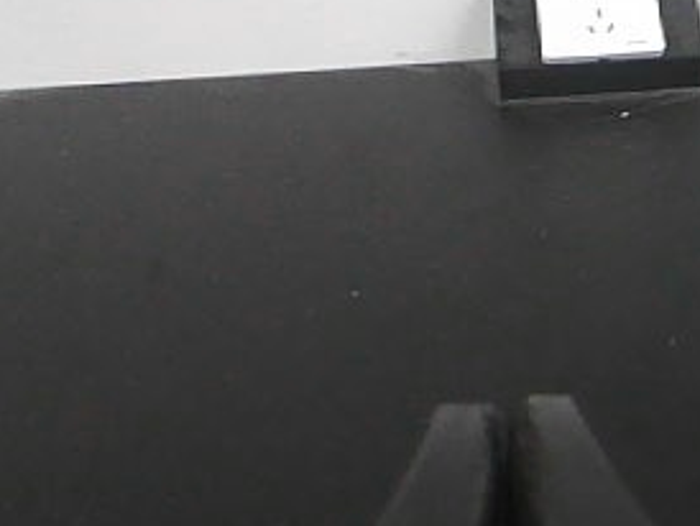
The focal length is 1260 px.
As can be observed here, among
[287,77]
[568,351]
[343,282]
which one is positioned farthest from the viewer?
[287,77]

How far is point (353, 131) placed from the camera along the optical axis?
2.752ft

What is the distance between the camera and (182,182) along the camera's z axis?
79.7cm

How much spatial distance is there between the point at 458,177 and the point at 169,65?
0.299m

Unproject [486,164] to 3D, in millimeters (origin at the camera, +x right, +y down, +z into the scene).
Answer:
(84, -61, 772)

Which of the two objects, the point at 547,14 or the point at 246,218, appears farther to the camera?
the point at 547,14

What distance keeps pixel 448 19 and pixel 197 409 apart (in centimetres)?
44.8

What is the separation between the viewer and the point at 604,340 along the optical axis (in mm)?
584

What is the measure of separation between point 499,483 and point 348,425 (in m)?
0.457

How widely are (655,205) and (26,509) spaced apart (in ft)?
1.194

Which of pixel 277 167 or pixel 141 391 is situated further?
pixel 277 167

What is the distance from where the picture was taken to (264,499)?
52.1 centimetres

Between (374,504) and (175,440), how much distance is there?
10.1 cm

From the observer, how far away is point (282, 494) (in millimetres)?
521

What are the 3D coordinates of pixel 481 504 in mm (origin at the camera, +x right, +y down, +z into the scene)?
(10, 18, 96)

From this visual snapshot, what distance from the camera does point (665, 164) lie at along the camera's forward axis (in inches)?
29.28

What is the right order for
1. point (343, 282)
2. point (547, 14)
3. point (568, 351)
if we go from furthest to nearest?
point (547, 14)
point (343, 282)
point (568, 351)

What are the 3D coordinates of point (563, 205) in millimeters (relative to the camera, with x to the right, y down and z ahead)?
(121, -32, 711)

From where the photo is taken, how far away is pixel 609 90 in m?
0.847

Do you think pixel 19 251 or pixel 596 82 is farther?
pixel 596 82

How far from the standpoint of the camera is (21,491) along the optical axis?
1.785 ft

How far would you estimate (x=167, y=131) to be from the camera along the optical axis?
873 mm

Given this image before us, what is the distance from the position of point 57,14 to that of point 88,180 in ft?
0.629
